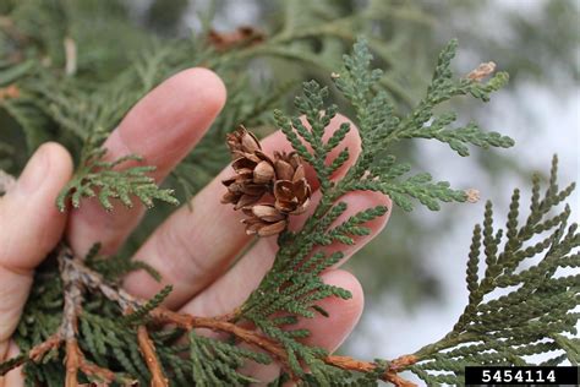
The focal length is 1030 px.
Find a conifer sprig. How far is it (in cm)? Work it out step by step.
Position in the image: (362, 175)
Endpoints: (267, 334), (453, 41)
Span in the image = √((453 - 267)² + (334 - 41)²) = 347 px
Real span ≈ 9.8 cm
Depth = focal length × real span / span in the image = 1030 × 9.8 / 347 = 29.1 cm
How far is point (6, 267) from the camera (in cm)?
32.9
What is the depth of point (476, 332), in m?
0.288
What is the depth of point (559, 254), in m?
0.284
